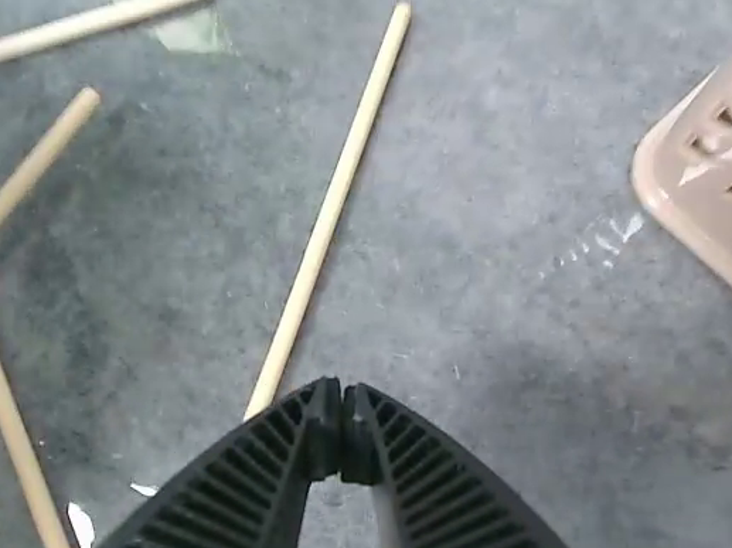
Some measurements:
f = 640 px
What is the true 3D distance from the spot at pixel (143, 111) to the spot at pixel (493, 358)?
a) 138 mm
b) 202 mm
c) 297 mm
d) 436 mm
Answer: a)
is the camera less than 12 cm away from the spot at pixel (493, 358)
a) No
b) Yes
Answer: a)
